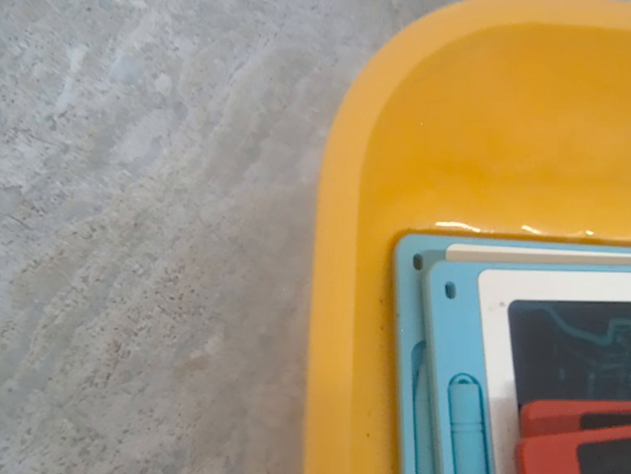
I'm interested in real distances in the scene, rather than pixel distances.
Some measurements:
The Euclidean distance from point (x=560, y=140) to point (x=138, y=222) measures 0.128 meters.
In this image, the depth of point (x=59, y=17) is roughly 0.201 meters.
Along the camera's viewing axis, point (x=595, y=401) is 0.146 meters out.
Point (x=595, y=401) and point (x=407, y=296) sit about 0.059 meters from each other.
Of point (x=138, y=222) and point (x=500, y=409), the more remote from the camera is point (x=138, y=222).
